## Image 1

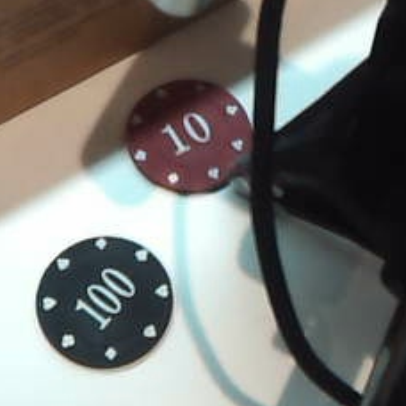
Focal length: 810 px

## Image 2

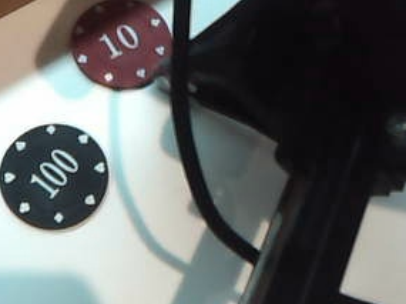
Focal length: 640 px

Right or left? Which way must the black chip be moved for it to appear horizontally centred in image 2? Right.
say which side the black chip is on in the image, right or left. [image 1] Left.
